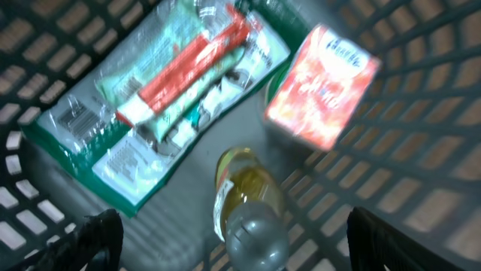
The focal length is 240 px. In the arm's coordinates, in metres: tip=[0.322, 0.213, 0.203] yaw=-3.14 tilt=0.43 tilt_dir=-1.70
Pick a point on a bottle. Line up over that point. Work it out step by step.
Bottle: at (249, 228)
Where the gripper would land: (234, 192)
Error right in the image ≈ 0.007 m
Error up in the image ≈ -0.011 m
Image right, in the arm's axes = (cos(yaw), sin(yaw)) = (cos(-3.14), sin(-3.14)) = (-1.000, -0.002)
Image up, in the arm's axes = (-sin(yaw), cos(yaw)) = (0.002, -1.000)
Move = error right × image right + error up × image up = 0.007 × (-1.000, -0.002) + (-0.011) × (0.002, -1.000) = (-0.007, 0.011) m
Goal = tip + move = (0.322, 0.213) + (-0.007, 0.011) = (0.315, 0.224) m
Distance to move = √((-0.007)² + 0.011²) = 0.013 m
Lined up before the move (within 0.02 m)? 0.013 < 0.02, so yes
